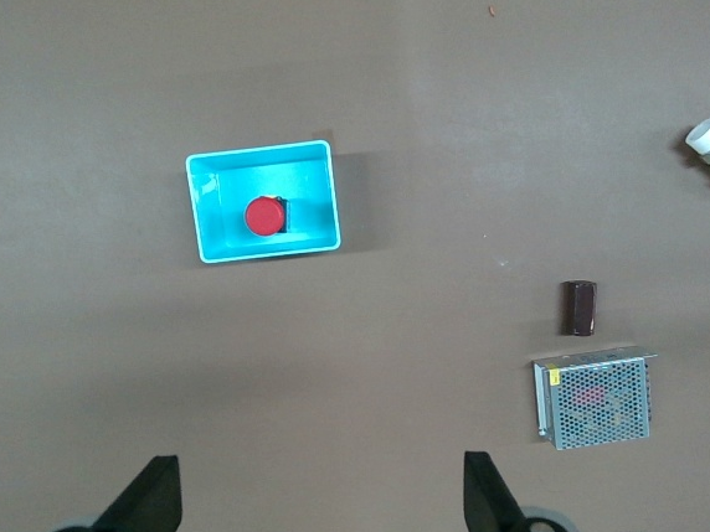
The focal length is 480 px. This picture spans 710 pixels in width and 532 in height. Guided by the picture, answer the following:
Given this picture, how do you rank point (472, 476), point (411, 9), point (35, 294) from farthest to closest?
1. point (35, 294)
2. point (411, 9)
3. point (472, 476)

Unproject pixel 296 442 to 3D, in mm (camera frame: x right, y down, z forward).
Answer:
(-72, 217, 582)

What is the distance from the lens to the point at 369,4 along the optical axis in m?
0.53

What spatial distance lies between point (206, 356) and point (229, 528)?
228 millimetres

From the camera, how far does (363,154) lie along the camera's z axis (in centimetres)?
54.5

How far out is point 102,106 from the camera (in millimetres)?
539

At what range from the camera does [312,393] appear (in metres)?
0.57

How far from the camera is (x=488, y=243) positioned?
1.823 ft

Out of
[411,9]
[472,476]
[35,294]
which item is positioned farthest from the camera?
[35,294]

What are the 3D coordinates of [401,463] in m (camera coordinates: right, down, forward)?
(0.057, 0.244, 0.585)

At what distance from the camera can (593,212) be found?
0.55 metres

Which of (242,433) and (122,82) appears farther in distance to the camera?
(242,433)

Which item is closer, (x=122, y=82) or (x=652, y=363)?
(x=122, y=82)

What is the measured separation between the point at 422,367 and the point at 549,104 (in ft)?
1.09

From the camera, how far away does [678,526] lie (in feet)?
1.96

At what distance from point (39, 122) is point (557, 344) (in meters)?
0.65

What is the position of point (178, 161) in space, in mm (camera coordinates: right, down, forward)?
(-200, -117, 545)

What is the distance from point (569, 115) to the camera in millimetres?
540

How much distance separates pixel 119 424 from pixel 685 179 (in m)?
0.73

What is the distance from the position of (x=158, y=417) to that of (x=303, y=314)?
22.1 centimetres

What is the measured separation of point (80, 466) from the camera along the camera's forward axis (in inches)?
23.02

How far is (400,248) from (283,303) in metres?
0.15

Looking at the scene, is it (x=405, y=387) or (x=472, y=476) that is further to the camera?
(x=405, y=387)
